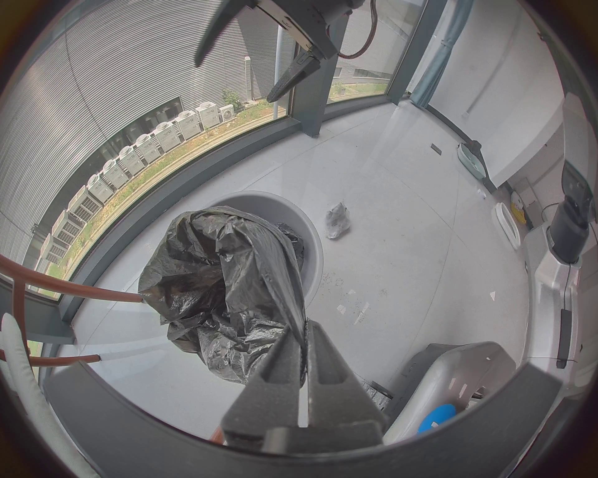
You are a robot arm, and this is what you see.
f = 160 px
1. In this image, which is closer: the spot at pixel (371, 118) or the spot at pixel (382, 278)?
(1) the spot at pixel (382, 278) (2) the spot at pixel (371, 118)
1
2. At what distance from the camera does the spot at pixel (381, 232) appear?
(1) 1.291 meters (2) 1.970 meters (3) 0.846 meters (4) 0.554 meters
4
3. The spot at pixel (350, 223) — depth?
(1) 0.548 meters (2) 1.070 meters
1
4. Tell me how far into the scene the spot at pixel (216, 175) sits, measured from the camera.
(1) 0.339 meters (2) 0.571 meters
2
5. Please determine how far apart the spot at pixel (382, 278) and the spot at pixel (197, 157) are.
(1) 1.527 meters (2) 0.808 meters
2
6. What is the distance between the camera and the spot at pixel (197, 157)?
(1) 0.750 meters (2) 0.530 meters
2
